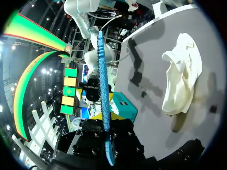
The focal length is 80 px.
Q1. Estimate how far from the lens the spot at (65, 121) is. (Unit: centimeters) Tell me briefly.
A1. The spot at (65, 121) appears at a camera distance of 580.1 cm.

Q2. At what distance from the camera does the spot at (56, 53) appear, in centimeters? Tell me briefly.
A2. The spot at (56, 53) appears at a camera distance of 397.5 cm.

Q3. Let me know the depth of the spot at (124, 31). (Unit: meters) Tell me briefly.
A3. The z-distance from the camera to the spot at (124, 31) is 2.220 m.

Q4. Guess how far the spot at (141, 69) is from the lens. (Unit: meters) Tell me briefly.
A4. The spot at (141, 69) has a depth from the camera of 0.483 m.

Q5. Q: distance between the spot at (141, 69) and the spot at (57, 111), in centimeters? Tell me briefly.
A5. The spot at (57, 111) lies at a distance from the spot at (141, 69) of about 790.9 cm.

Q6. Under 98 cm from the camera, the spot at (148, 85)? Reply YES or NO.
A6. YES

